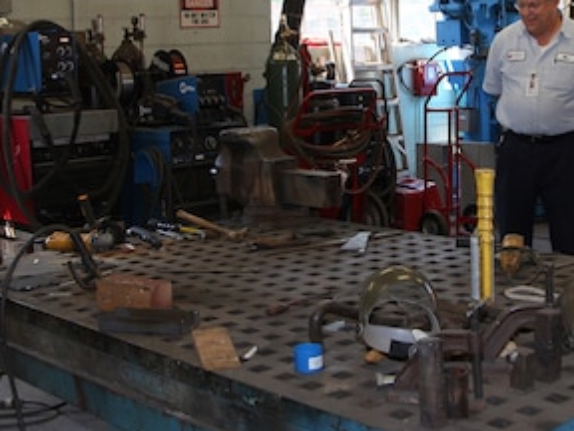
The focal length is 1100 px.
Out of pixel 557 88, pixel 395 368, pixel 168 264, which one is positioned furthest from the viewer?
pixel 557 88

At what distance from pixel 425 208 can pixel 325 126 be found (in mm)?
908

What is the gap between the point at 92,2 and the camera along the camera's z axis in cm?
629

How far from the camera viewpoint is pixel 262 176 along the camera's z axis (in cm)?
343

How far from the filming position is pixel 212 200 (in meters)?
6.07

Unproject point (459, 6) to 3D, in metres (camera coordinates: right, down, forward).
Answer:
(1.19, -1.44, 7.46)

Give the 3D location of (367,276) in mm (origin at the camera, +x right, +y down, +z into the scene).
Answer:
(207, 153, 2791)

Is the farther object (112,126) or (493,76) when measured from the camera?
(112,126)

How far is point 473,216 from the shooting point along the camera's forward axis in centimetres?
591

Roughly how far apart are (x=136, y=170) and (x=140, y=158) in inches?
3.2

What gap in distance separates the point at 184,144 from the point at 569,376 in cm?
413

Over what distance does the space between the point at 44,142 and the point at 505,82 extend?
2420 mm

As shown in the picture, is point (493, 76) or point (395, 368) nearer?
point (395, 368)

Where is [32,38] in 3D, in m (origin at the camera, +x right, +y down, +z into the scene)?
(-1.25, -0.87, 5.47)

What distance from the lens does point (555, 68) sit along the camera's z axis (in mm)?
4203

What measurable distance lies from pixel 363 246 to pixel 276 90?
9.86 ft

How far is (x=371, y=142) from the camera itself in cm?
591

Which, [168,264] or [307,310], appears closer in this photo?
[307,310]

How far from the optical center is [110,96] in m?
5.66

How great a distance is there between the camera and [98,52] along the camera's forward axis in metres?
5.92

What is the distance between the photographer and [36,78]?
216 inches

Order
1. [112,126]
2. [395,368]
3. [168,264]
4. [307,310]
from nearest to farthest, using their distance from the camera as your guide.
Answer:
[395,368], [307,310], [168,264], [112,126]

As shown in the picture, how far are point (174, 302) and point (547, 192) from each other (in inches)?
86.0
